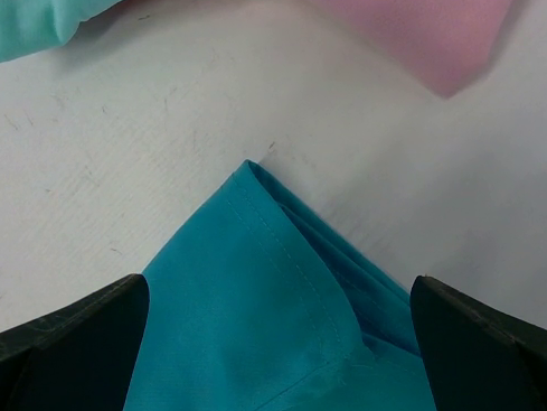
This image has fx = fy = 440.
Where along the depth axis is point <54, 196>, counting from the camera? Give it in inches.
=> 9.6
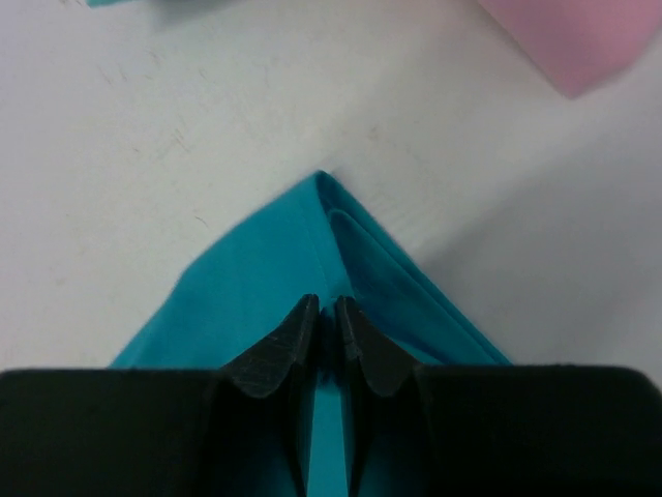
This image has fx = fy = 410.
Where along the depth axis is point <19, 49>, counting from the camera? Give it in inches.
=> 9.5
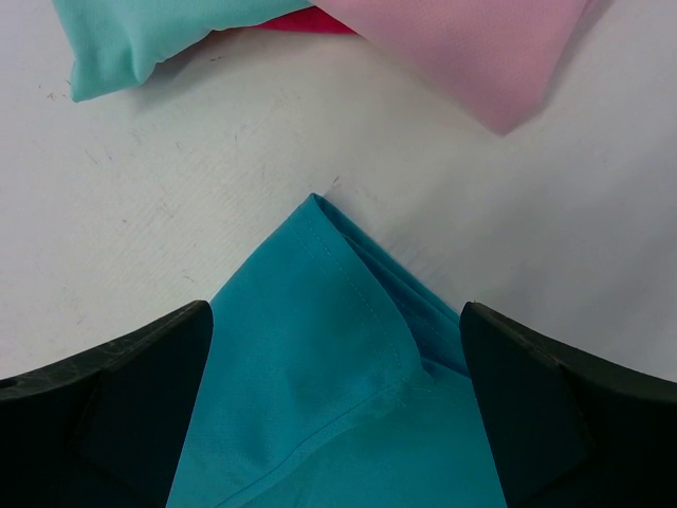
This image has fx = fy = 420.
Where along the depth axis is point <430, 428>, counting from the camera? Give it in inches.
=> 7.6
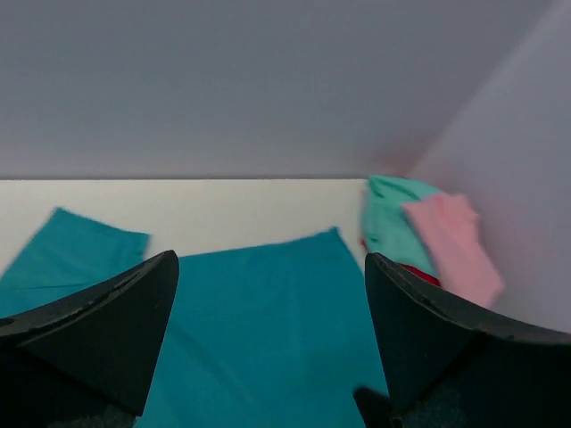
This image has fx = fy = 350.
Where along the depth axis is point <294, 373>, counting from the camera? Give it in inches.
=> 18.7
